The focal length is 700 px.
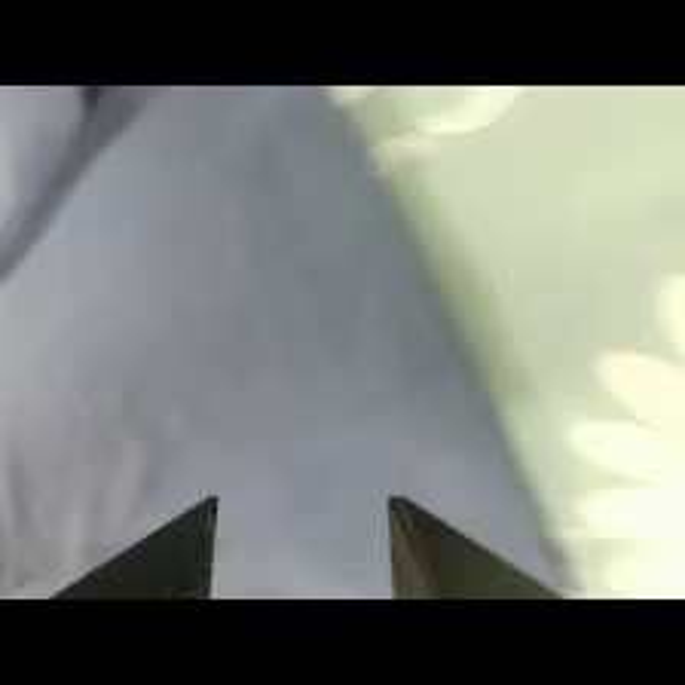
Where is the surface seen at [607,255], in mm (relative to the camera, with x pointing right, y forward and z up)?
(76, 173, 31)

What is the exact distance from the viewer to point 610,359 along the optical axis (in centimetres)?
18.1

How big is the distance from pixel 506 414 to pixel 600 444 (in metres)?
0.027

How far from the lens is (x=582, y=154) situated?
168 millimetres

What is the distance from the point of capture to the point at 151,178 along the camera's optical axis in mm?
267

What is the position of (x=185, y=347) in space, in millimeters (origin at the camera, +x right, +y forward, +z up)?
(-46, 286, 14)

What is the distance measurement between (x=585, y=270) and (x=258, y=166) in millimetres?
111

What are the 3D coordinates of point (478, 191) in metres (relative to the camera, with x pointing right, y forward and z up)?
(0.048, 0.187, 0.051)

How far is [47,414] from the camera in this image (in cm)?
38.3

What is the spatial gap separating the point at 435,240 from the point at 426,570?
94 mm

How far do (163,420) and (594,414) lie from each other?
0.189 m

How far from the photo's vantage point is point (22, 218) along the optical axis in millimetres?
332

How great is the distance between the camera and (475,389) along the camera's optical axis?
20.8 cm

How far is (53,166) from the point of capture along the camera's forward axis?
0.304 meters

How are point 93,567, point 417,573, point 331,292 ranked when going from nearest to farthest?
point 417,573, point 331,292, point 93,567

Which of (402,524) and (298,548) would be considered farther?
(298,548)

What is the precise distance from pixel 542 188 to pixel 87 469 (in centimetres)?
28.2

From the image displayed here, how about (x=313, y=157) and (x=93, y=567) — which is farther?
(x=93, y=567)

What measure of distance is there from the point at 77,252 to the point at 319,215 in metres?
0.139

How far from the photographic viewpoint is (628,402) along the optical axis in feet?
0.595

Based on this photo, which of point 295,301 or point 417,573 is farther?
point 295,301

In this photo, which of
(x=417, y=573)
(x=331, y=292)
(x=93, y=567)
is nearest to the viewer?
(x=417, y=573)

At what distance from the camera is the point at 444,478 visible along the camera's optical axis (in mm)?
224
